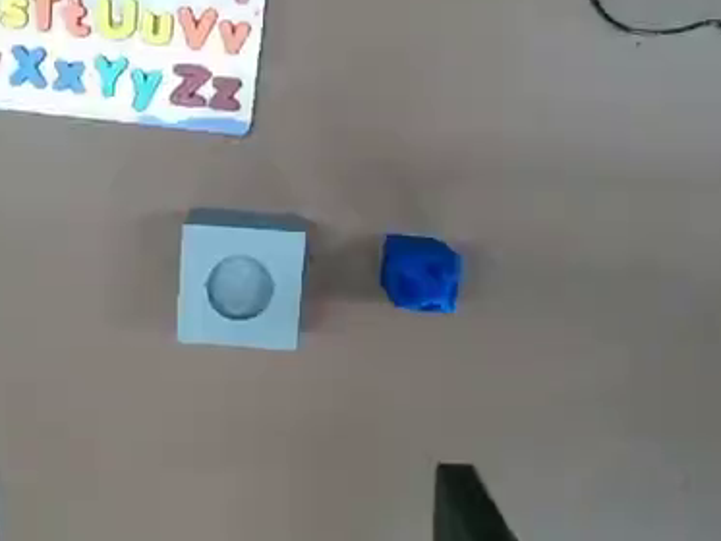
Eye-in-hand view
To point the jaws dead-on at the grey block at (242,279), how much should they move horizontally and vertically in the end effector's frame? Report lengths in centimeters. 1.1 cm to the left, 3.7 cm down
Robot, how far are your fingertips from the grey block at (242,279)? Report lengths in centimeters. 40.7 cm
